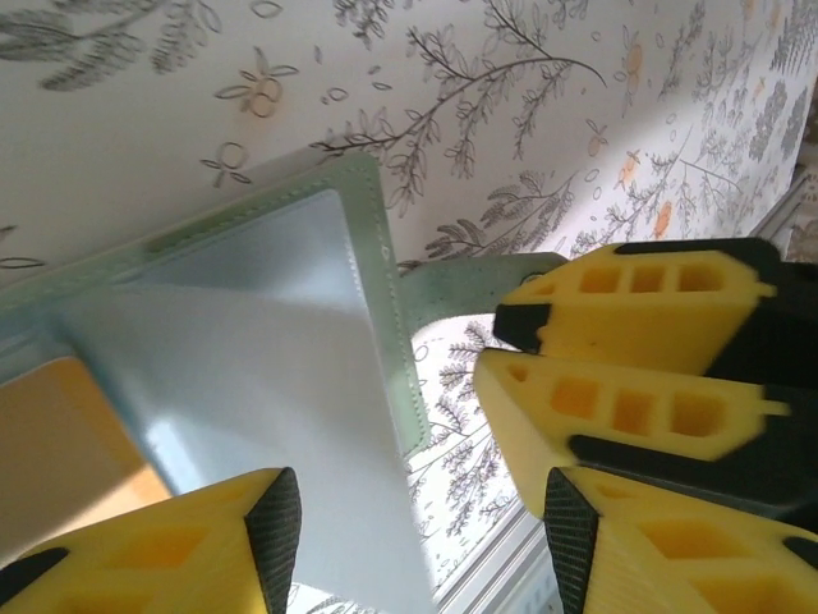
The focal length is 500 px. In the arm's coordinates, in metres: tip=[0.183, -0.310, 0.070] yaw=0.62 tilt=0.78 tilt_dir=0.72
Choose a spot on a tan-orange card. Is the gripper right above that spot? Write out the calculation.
Tan-orange card: at (58, 441)
Going straight down, the gripper lands at: (282, 391)
Error right in the image ≈ -0.048 m
Error up in the image ≈ 0.012 m (measured parallel to the ground, though from here the point appears below the landing spot)
Image right, in the arm's axes = (cos(yaw), sin(yaw)) = (cos(0.62), sin(0.62)) = (0.814, 0.581)
Image up, in the arm's axes = (-sin(yaw), cos(yaw)) = (-0.581, 0.814)
Move = error right × image right + error up × image up = -0.048 × (0.814, 0.581) + 0.012 × (-0.581, 0.814) = (-0.046, -0.018) m
Target = tip + move = (0.183, -0.310) + (-0.046, -0.018) = (0.137, -0.328) m
Length of the move = √((-0.046)² + (-0.018)²) = 0.049 m
Lined up (within 0.02 m)? 0.049 ≥ 0.02, so no
